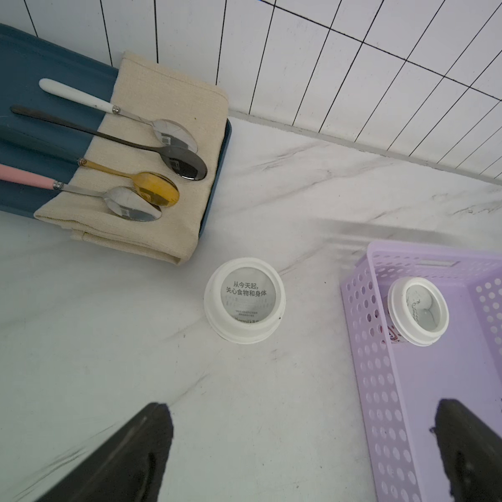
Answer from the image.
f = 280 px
**How far across, left or right, is the lilac basket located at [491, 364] from the jaws? In inches, please. Roughly is fine.**
right 11 inches

**For the beige woven cloth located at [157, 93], what's the left/right correction for the gripper? In inches, please. Roughly is fine.**
left 7 inches

**would 21 inches of forward travel leave the gripper short of the lilac basket**
no

